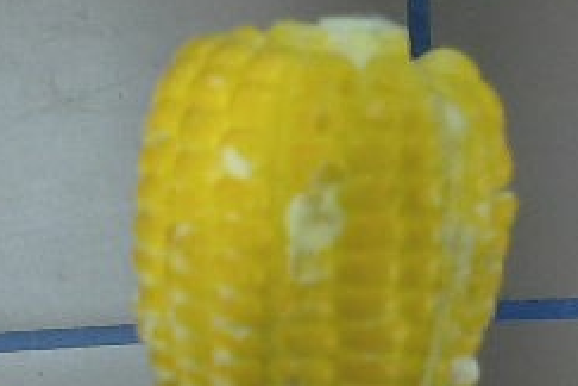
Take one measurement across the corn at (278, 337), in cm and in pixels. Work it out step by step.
True span ≈ 4.7 cm
Opposite edges: (143, 337), (479, 337)
Span in pixels = 479 - 143 = 336 px
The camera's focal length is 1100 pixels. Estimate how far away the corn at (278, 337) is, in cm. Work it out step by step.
Distance = focal length * true span / span in pixels = 1100 * 4.7 / 336 = 15.4 cm
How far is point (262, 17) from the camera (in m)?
0.499
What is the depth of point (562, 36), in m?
0.507
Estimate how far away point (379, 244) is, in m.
0.141
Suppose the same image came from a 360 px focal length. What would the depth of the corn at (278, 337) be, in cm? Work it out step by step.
Distance = focal length * true span / span in pixels = 360 * 4.7 / 336 = 5.0 cm
